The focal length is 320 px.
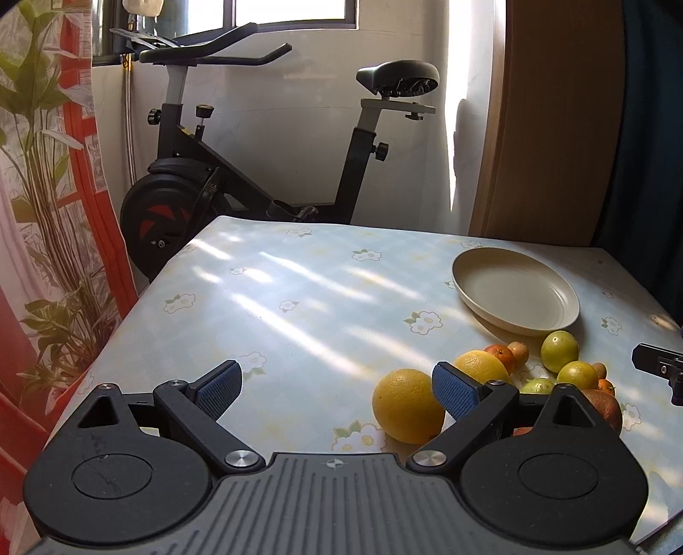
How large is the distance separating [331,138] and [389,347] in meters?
0.960

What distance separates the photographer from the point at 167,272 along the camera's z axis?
44.9 cm

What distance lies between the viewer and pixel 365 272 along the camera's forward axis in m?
0.459

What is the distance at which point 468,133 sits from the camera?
657 millimetres

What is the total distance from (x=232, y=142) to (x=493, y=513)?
1279 mm

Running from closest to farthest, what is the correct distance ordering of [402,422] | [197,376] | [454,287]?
[402,422] → [197,376] → [454,287]

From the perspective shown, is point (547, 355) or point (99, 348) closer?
point (547, 355)

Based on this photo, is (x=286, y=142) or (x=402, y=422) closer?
(x=402, y=422)

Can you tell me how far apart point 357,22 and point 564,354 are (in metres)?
1.140

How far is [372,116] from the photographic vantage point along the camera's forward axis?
775 mm

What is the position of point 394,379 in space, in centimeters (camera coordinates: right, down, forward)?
(4.4, 6.9, 24.4)

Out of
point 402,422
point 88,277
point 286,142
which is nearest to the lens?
point 402,422

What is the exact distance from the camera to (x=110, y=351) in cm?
30.7

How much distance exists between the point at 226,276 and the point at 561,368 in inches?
17.76

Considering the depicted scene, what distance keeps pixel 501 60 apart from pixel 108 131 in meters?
1.277

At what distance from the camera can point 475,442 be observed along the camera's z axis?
6.8 cm

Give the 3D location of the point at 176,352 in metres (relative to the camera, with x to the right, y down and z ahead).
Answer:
(-0.179, 0.068, 0.318)

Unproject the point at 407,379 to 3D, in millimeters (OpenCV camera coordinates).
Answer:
(54, 69, 240)

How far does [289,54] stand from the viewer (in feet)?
2.905

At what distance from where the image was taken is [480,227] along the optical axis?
619mm

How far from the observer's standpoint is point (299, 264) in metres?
0.471

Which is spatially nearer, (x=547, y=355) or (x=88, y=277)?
(x=547, y=355)

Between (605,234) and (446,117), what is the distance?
56.2 cm
